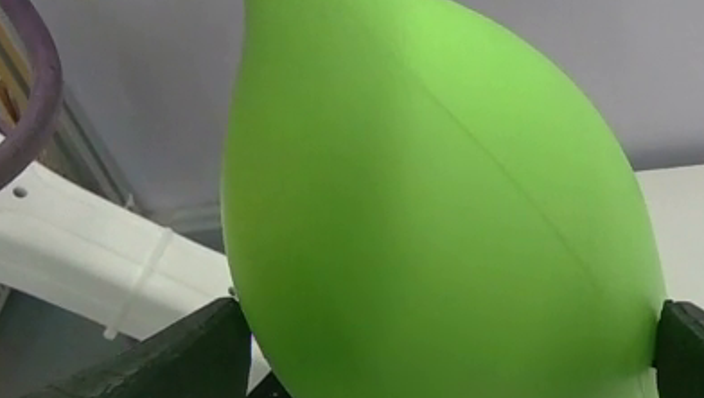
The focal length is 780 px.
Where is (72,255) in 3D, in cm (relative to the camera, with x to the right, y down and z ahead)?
(-14.2, 3.0, 42.5)

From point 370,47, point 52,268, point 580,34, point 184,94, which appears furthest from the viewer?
point 184,94

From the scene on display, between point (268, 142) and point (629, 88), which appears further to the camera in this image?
point (629, 88)

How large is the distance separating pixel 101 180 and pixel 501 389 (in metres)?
0.704

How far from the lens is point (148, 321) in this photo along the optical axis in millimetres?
445

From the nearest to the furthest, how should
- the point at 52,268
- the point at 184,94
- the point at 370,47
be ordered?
the point at 370,47
the point at 52,268
the point at 184,94

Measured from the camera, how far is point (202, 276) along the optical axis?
44.7 cm

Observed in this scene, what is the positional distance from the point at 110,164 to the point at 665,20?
20.51 inches

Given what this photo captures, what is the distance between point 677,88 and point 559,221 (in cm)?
61.3

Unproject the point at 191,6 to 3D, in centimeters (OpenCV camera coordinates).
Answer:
(-12.7, -15.6, 66.1)

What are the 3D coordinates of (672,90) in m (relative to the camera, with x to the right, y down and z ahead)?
(0.283, -0.097, 0.660)

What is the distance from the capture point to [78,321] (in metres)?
0.740

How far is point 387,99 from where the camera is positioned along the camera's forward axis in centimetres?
10.4

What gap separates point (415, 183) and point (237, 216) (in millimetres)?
30

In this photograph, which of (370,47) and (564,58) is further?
(564,58)

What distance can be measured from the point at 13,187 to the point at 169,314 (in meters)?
0.101

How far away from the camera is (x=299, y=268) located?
0.114m

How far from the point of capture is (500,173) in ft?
0.350

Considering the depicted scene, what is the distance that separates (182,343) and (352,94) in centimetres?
4.8

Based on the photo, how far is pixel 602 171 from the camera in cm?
11.6

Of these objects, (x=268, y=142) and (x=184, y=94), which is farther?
(x=184, y=94)

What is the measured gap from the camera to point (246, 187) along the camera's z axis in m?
0.116

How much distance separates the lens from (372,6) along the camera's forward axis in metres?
0.104
